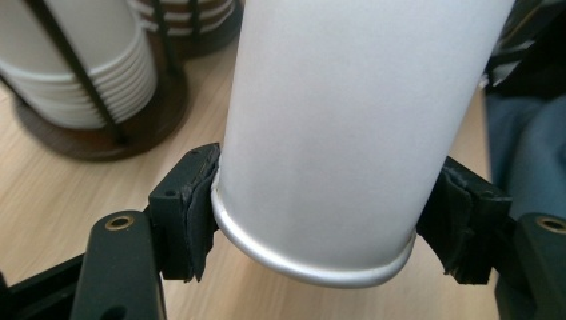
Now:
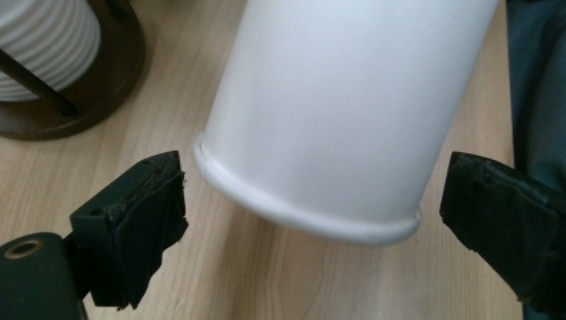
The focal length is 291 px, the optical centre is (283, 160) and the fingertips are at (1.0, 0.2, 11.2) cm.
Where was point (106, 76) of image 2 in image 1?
[154, 118]
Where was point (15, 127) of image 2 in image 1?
[74, 148]
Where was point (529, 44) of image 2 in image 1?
[503, 132]
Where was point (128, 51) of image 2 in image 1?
[175, 100]
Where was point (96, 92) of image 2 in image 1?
[144, 129]
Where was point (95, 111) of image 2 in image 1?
[138, 145]
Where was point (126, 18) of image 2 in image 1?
[176, 75]
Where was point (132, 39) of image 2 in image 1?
[180, 91]
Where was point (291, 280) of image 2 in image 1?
[291, 314]
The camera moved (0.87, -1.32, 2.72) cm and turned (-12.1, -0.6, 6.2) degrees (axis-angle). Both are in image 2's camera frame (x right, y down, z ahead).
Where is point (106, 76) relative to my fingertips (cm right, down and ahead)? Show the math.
In image 1: (154, 118)
Lens distortion: small
Corrected for the turn = (154, 118) rotated by (12.1, 0.6, -6.2) degrees = (144, 68)
Parallax in x = 144 - 106 = 38 px
Pixels from centre = 144 - 283 = -139 px
Depth = (focal length × move right - pixels from centre × move ahead) / parallax = (291 × 0.87 - (-139) × 2.72) / 38 = (253.17 - (-378.08)) / 38 = 631.25 / 38 = 16.6 cm
Right of the camera = (x - centre x) × depth / focal length = (106 - 283) × 16.6 / 291 = -10.1 cm
Down from the camera = (y - centre y) × depth / focal length = (76 - 160) × 16.6 / 291 = -4.8 cm
From the fingertips = (right, down, depth) - fingertips = (-10.1, -4.8, 16.6) - (1.0, 0.2, 11.2) = (-11.1, -5.0, 5.4) cm
If I closed now, would that point be between the fingertips? no
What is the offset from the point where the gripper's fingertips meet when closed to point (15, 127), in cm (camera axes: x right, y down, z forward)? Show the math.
In image 1: (74, 148)
Lens distortion: small
Corrected for the turn = (74, 148) rotated by (12.1, 0.6, -6.2) degrees = (70, 109)
Parallax in x = 70 - 15 = 55 px
Pixels from centre = 70 - 283 = -213 px
Depth = (focal length × move right - pixels from centre × move ahead) / parallax = (291 × 0.87 - (-213) × 2.72) / 55 = (253.17 - (-579.36)) / 55 = 832.53 / 55 = 15.1 cm
Right of the camera = (x - centre x) × depth / focal length = (15 - 283) × 15.1 / 291 = -13.9 cm
Down from the camera = (y - centre y) × depth / focal length = (127 - 160) × 15.1 / 291 = -1.7 cm
From the fingertips = (right, down, depth) - fingertips = (-13.9, -1.7, 15.1) - (1.0, 0.2, 11.2) = (-14.9, -1.9, 3.9) cm
If I closed now, would that point be between the fingertips? no
